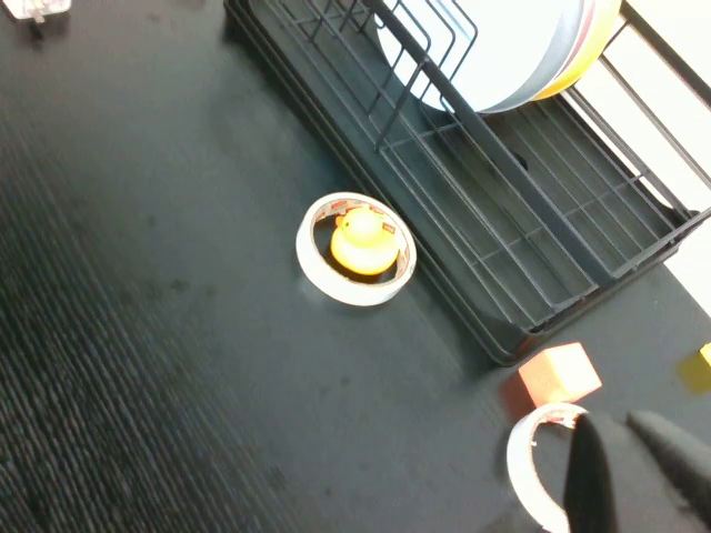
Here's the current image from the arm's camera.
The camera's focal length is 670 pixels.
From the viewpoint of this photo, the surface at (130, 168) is 484 mm away.
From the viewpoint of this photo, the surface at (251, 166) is 529 mm away.
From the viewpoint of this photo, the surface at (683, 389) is 597 mm away.
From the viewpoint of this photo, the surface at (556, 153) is 684 mm away.
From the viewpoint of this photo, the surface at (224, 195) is 504 mm away.
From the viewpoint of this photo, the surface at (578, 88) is 746 mm away.
